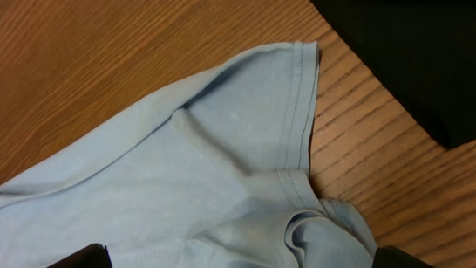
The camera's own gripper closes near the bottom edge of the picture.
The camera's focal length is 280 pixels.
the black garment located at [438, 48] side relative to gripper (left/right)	Right.
